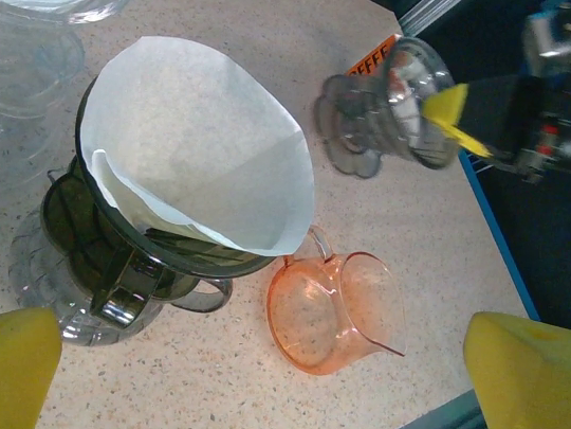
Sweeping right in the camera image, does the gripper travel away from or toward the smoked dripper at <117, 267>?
away from
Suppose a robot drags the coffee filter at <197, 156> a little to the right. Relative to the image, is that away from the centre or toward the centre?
toward the centre
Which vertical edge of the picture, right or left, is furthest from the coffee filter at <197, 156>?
right
